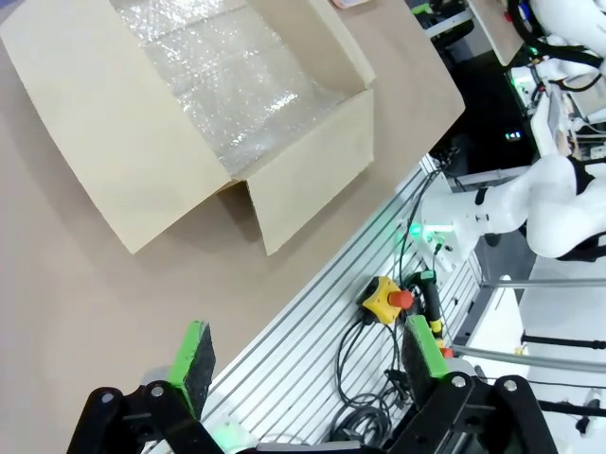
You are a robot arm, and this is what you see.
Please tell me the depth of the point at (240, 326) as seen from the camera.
43.0 centimetres.

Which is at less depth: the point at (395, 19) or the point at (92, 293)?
The point at (92, 293).

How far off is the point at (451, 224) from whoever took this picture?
80.3 centimetres.

